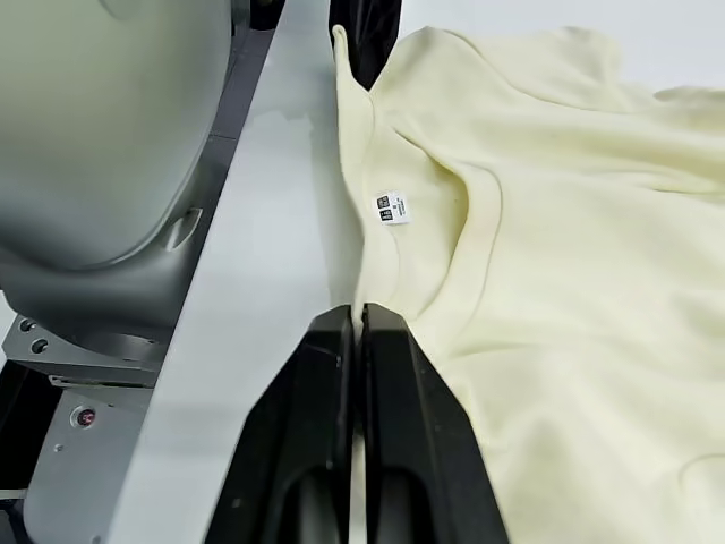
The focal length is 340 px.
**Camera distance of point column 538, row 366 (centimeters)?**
11.8 centimeters

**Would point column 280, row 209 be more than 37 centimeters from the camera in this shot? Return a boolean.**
false

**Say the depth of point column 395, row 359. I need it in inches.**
2.7 inches

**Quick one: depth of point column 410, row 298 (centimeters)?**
13.1 centimeters

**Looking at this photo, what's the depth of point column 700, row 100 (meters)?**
0.202 meters

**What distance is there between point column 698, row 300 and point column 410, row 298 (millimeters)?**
118 millimeters

